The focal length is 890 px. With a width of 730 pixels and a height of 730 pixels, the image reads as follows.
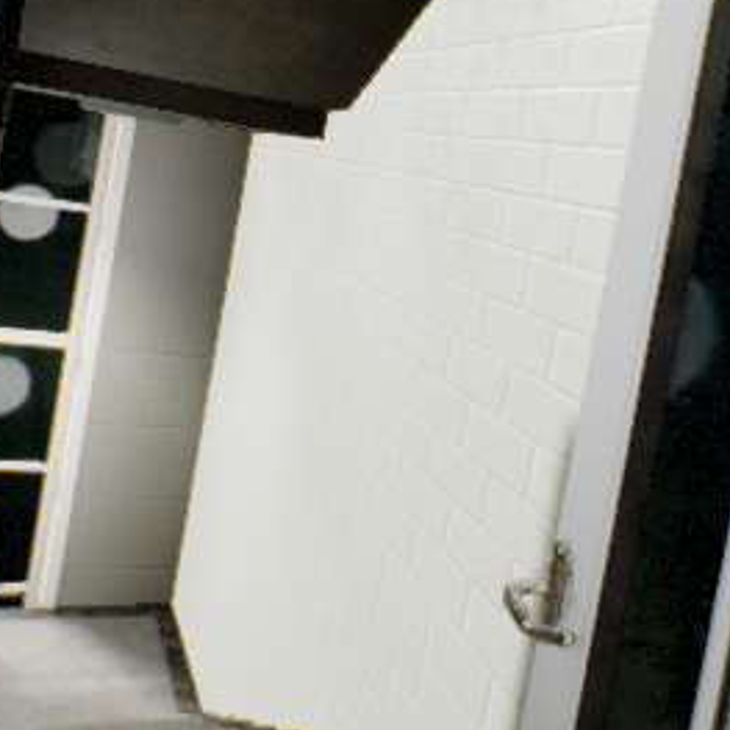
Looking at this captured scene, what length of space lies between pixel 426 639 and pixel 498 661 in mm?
454

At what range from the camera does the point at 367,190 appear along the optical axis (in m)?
3.88

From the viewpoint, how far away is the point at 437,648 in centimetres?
301

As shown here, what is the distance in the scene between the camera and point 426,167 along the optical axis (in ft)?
10.9

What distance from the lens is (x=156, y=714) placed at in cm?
553

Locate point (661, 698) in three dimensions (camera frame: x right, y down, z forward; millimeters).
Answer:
(331, 354, 1054)

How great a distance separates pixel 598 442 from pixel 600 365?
0.35 ft

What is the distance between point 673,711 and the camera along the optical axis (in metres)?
1.03

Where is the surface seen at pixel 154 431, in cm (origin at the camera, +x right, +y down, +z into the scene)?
(-143, 38, 632)

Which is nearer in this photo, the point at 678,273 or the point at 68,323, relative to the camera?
the point at 678,273

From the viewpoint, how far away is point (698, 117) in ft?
3.35

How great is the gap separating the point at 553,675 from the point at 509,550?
4.39ft

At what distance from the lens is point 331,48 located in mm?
3698

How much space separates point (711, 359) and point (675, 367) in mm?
85

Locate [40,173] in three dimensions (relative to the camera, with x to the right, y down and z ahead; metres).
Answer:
(-2.11, -1.29, 5.75)

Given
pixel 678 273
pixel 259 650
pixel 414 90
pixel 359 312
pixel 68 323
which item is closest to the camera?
pixel 678 273

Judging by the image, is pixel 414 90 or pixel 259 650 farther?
pixel 259 650

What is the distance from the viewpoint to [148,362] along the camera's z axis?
6.17m

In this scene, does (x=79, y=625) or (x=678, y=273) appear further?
(x=79, y=625)

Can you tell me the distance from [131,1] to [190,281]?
2.87 m

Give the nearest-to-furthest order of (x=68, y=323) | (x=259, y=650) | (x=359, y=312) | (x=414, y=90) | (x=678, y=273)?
1. (x=678, y=273)
2. (x=414, y=90)
3. (x=359, y=312)
4. (x=259, y=650)
5. (x=68, y=323)

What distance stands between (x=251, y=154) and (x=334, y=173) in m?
1.83

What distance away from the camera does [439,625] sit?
3.00 metres
